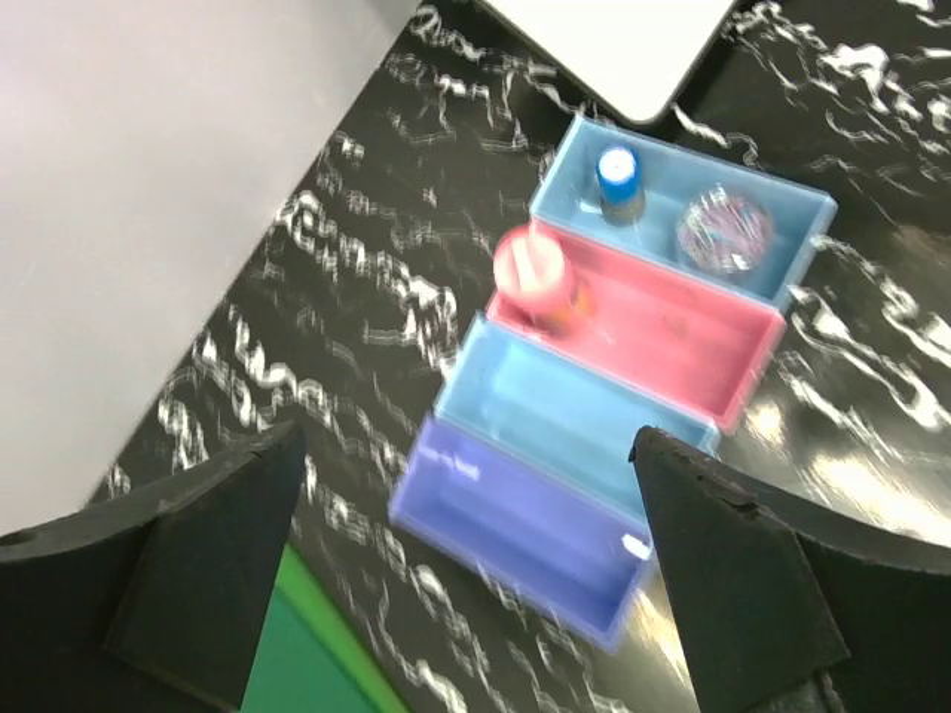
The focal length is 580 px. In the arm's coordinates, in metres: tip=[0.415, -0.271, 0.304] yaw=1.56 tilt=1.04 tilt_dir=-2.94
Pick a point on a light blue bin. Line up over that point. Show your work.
Light blue bin: at (559, 416)
Going straight down, the gripper lands at: (609, 443)
Gap right in the image ≈ -0.036 m
Gap up in the image ≈ 0.020 m
Image right, in the arm's axes = (cos(yaw), sin(yaw)) = (cos(1.56), sin(1.56)) = (0.011, 1.000)
Image up, in the arm's axes = (-sin(yaw), cos(yaw)) = (-1.000, 0.011)
Move = gap right × image right + gap up × image up = -0.036 × (0.011, 1.000) + 0.020 × (-1.000, 0.011) = (-0.020, -0.036) m
Target = tip + move = (0.415, -0.271) + (-0.020, -0.036) = (0.395, -0.307) m
Distance to move = √((-0.020)² + (-0.036)²) = 0.041 m
Lined up before moving (within 0.02 m)? 0.041 ≥ 0.02, so no
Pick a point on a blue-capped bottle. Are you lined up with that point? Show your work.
Blue-capped bottle: at (618, 167)
Going straight down, the gripper lands at: (609, 443)
Gap right in the image ≈ 0.018 m
Gap up in the image ≈ 0.181 m
Image right, in the arm's axes = (cos(yaw), sin(yaw)) = (cos(1.56), sin(1.56)) = (0.011, 1.000)
Image up, in the arm's axes = (-sin(yaw), cos(yaw)) = (-1.000, 0.011)
Move = gap right × image right + gap up × image up = 0.018 × (0.011, 1.000) + 0.181 × (-1.000, 0.011) = (-0.181, 0.020) m
Target = tip + move = (0.415, -0.271) + (-0.181, 0.020) = (0.234, -0.251) m
Distance to move = √((-0.181)² + 0.020²) = 0.182 m
Lined up (within 0.02 m)? 0.182 ≥ 0.02, so no
